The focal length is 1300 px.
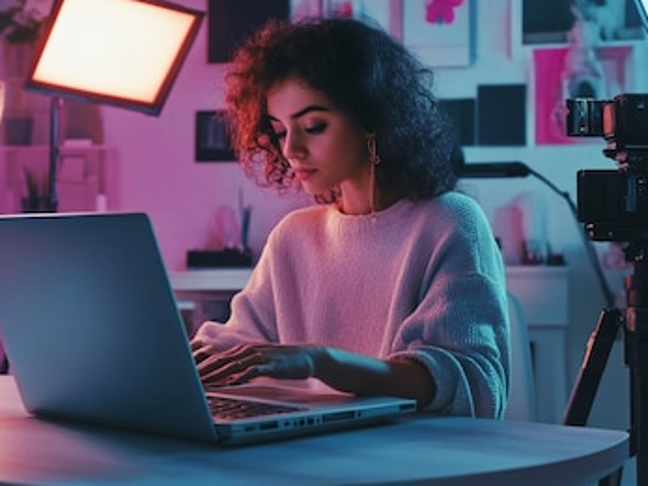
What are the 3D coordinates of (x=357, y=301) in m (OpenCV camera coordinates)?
(0.05, 0.10, 2.11)

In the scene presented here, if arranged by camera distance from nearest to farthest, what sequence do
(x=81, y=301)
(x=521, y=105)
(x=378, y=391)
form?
(x=81, y=301) → (x=378, y=391) → (x=521, y=105)

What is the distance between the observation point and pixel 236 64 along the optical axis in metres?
2.20

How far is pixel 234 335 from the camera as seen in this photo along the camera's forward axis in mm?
2084

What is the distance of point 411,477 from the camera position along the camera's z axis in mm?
1122

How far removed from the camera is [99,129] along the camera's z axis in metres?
4.96

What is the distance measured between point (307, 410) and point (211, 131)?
3601 millimetres

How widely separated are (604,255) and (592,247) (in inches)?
1.8

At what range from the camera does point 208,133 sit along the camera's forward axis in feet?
16.2

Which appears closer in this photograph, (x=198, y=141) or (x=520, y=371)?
(x=520, y=371)

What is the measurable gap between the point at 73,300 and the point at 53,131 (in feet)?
6.95

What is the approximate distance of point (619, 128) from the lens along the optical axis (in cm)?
207

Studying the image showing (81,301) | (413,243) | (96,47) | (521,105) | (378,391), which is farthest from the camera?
(521,105)

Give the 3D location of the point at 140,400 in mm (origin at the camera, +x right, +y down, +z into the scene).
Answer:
(-188, 162, 1330)

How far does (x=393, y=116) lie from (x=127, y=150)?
9.90 feet

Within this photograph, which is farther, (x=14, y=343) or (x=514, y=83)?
(x=514, y=83)

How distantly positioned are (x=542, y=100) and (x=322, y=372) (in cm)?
333

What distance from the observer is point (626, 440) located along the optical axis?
1393mm

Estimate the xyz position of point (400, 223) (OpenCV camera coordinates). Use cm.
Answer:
(12, -3, 208)

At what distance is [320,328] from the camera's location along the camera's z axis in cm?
213

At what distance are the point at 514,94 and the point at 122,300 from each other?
3.62 m

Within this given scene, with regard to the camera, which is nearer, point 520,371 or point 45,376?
point 45,376

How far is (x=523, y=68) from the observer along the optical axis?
4721 millimetres
